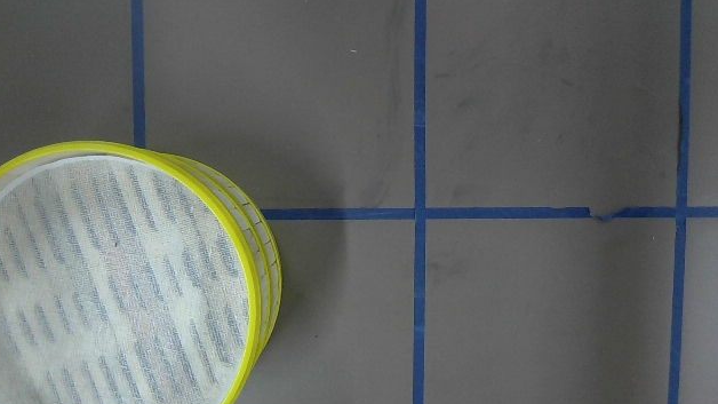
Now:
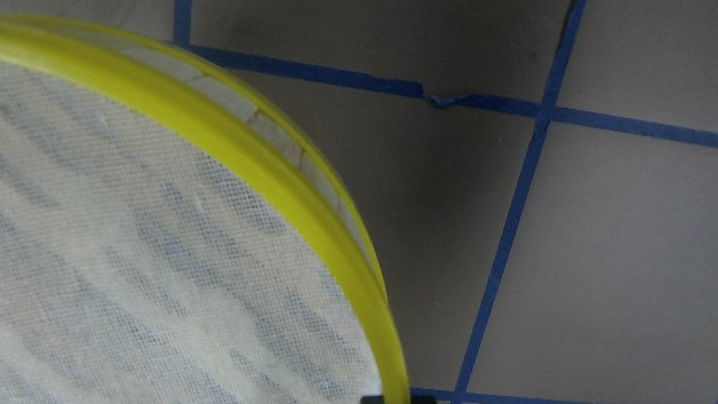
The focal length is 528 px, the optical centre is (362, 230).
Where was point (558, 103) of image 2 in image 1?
[689, 204]
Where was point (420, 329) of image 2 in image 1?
[622, 403]
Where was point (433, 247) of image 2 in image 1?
[620, 330]
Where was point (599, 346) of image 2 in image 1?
out of view
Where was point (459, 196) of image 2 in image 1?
[631, 285]
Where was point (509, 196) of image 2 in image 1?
[670, 279]
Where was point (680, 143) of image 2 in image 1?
out of view
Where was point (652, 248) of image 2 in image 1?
out of view
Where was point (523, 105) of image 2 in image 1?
[663, 210]
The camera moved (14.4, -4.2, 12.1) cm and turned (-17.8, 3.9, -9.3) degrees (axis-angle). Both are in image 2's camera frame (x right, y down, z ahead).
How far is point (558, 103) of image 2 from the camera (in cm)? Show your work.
In image 1: (689, 204)
Lens distortion: small
Corrected for the turn = (689, 204) rotated by (17.8, -3.9, 9.3) degrees = (669, 90)
Shift in x = 669 - 558 = 111 px
Pixels from centre = 669 - 362 = 307 px
Depth = (focal length * move right - pixels from centre * move ahead) / shift = (528 * 14.4 - 307 * 12.1) / 111 = (7603.2 - 3714.7) / 111 = 3888.5 / 111 = 35.0 cm
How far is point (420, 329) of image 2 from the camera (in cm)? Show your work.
In image 1: (622, 403)
Lens distortion: small
Corrected for the turn = (622, 403) rotated by (17.8, -3.9, 9.3) degrees = (549, 264)
Shift in x = 549 - 420 = 129 px
Pixels from centre = 549 - 362 = 187 px
Depth = (focal length * move right - pixels from centre * move ahead) / shift = (528 * 14.4 - 187 * 12.1) / 129 = (7603.2 - 2262.7) / 129 = 5340.5 / 129 = 41.4 cm
